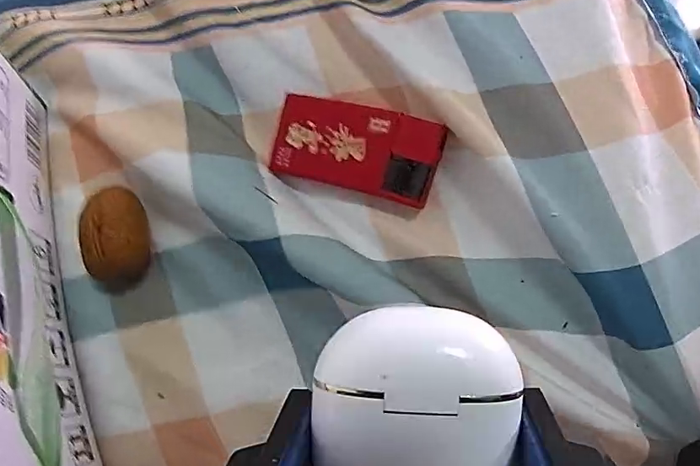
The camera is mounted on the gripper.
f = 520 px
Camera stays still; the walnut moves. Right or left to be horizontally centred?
Right
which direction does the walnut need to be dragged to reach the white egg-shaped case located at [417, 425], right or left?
Right
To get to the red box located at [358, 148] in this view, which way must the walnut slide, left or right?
Right
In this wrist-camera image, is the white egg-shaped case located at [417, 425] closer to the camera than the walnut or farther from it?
Closer
